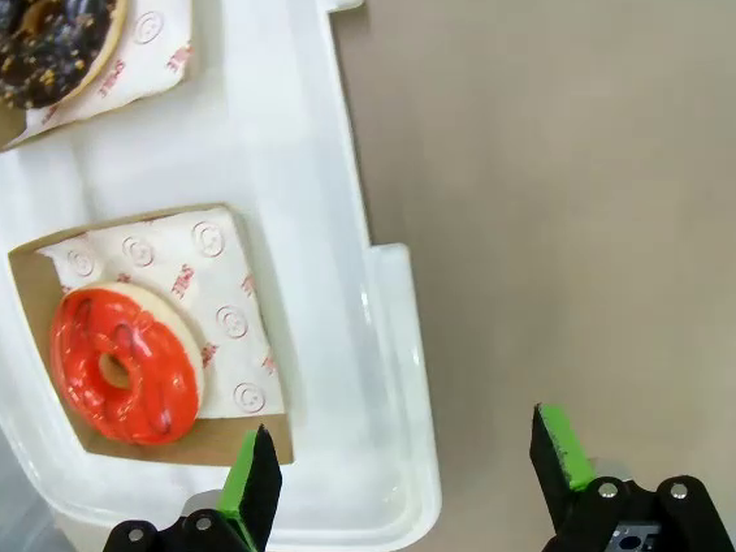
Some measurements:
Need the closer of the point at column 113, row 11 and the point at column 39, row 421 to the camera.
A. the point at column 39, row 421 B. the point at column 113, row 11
B
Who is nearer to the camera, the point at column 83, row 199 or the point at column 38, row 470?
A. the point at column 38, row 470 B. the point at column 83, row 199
B
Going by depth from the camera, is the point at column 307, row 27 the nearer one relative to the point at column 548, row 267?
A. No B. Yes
B
